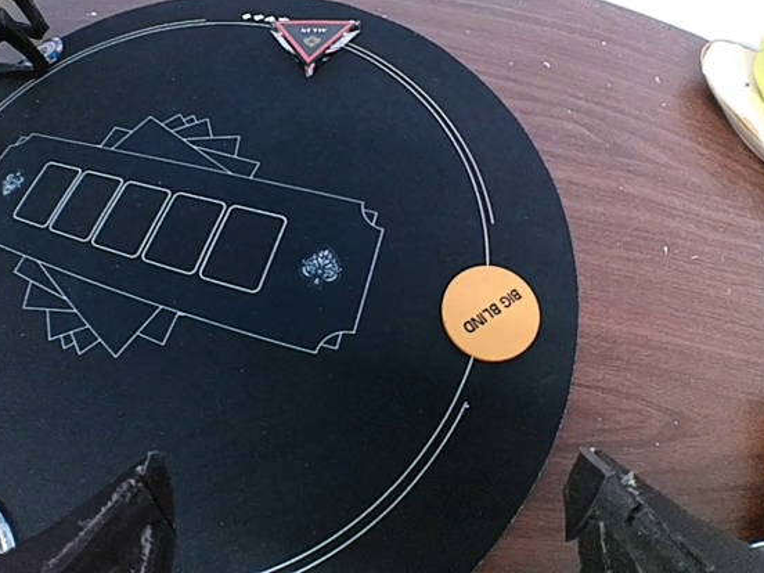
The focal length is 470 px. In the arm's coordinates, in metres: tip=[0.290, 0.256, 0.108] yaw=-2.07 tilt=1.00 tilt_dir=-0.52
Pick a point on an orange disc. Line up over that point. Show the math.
Orange disc: at (490, 306)
Spot straight below the gripper: (367, 499)
Error right in the image: about 0.060 m
Error up in the image: about 0.087 m
Image right, in the arm's axes = (cos(yaw), sin(yaw)) = (cos(-2.07), sin(-2.07)) = (-0.479, -0.878)
Image up, in the arm's axes = (-sin(yaw), cos(yaw)) = (0.878, -0.479)
Move = error right * image right + error up * image up = 0.060 * (-0.479, -0.878) + 0.087 * (0.878, -0.479) = (0.048, -0.094) m
New position = tip + move = (0.290, 0.256) + (0.048, -0.094) = (0.338, 0.162) m
Length of the move = sqrt(0.048^2 + (-0.094)^2) = 0.106 m
Already lined up (within 0.02 m)? 0.106 >= 0.02, so no
